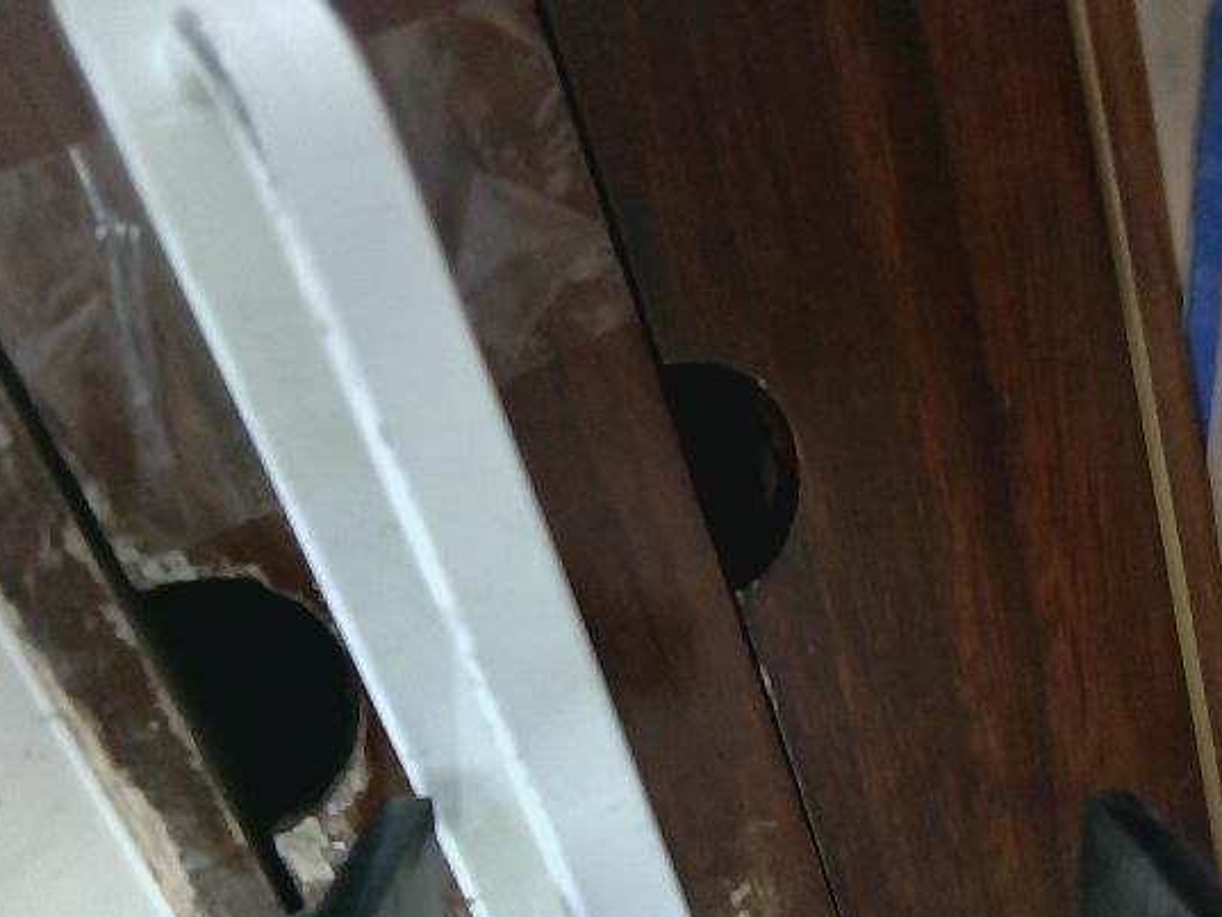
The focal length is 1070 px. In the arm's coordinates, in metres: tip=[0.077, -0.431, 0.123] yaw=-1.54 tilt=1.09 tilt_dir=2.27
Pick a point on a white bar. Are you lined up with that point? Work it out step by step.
White bar: at (242, 108)
Where the gripper would land, going straight down: (755, 800)
Gap right in the image ~ -0.050 m
Gap up in the image ~ 0.096 m
Image right, in the arm's axes = (cos(yaw), sin(yaw)) = (cos(-1.54), sin(-1.54)) = (0.031, -1.000)
Image up, in the arm's axes = (-sin(yaw), cos(yaw)) = (1.000, 0.031)
Move = gap right * image right + gap up * image up = -0.050 * (0.031, -1.000) + 0.096 * (1.000, 0.031) = (0.094, 0.053) m
Target = tip + move = (0.077, -0.431) + (0.094, 0.053) = (0.171, -0.378) m
Distance to move = sqrt(0.094**2 + 0.053**2) = 0.108 m
Lined up (within 0.02 m)? 0.108 >= 0.02, so no
